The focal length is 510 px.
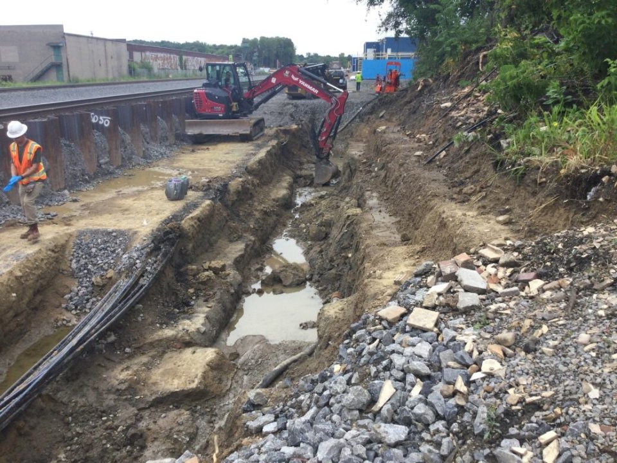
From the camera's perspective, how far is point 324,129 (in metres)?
16.1

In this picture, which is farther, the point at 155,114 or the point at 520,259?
the point at 155,114

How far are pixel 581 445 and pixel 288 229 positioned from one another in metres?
10.7

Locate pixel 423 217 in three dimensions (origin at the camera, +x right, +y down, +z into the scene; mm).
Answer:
(1937, -233, 8609)

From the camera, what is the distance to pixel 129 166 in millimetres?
14773

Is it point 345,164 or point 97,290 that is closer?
point 97,290

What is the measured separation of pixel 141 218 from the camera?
32.2 ft

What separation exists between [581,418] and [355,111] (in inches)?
900

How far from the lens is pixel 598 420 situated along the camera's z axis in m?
3.16

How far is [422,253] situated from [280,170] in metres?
10.5

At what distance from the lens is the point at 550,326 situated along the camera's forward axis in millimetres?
4164

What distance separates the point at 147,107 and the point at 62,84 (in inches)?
662

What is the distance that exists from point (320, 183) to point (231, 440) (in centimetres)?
1247

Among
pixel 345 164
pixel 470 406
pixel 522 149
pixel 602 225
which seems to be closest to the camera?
pixel 470 406

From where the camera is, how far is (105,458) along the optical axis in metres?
5.90

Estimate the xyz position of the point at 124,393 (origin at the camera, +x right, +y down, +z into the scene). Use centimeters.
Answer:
(-240, 211, 665)

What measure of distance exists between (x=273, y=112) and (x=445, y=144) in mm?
15387

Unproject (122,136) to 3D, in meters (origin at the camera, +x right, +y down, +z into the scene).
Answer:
(-5.66, -2.88, 15.51)

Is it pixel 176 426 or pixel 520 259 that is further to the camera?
pixel 176 426

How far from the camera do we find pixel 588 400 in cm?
333

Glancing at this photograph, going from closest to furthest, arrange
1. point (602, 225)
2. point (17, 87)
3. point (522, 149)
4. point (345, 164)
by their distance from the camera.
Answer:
point (602, 225), point (522, 149), point (345, 164), point (17, 87)

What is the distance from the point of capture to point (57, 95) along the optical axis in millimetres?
24156

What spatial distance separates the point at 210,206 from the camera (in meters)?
10.8
